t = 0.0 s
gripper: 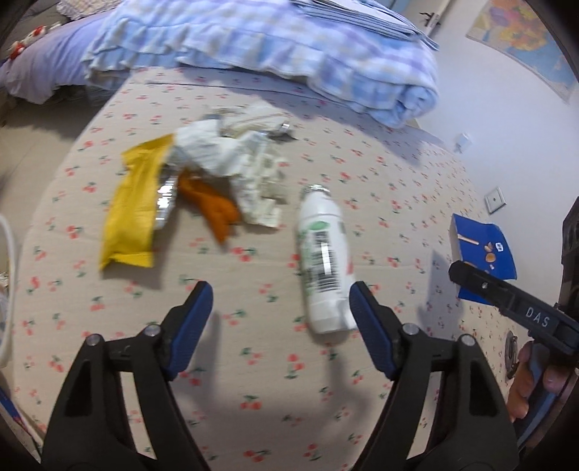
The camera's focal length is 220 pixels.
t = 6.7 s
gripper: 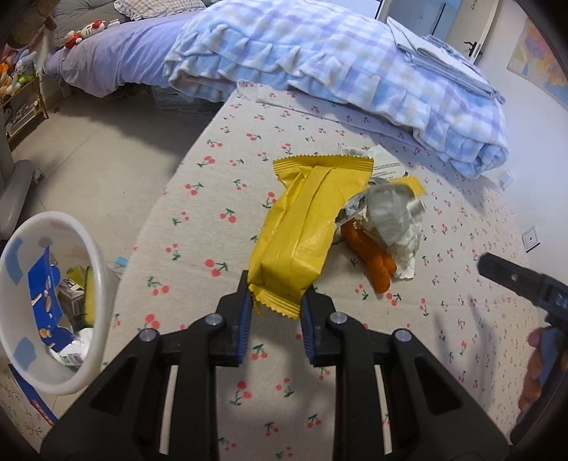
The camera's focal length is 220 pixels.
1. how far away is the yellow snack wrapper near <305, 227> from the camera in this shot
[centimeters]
10.7 cm
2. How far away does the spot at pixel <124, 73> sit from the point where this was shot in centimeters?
45.6 cm
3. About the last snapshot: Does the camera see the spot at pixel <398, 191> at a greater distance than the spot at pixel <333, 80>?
No
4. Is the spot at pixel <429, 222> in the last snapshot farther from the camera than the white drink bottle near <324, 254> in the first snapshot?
Yes
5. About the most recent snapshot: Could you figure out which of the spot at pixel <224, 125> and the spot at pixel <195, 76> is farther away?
The spot at pixel <195, 76>
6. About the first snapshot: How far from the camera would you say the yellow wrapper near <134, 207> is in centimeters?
12.4 cm
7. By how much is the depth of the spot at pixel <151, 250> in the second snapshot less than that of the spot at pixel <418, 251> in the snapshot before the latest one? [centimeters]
7.9 cm
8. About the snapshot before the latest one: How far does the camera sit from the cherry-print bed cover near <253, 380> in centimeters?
12.4 cm
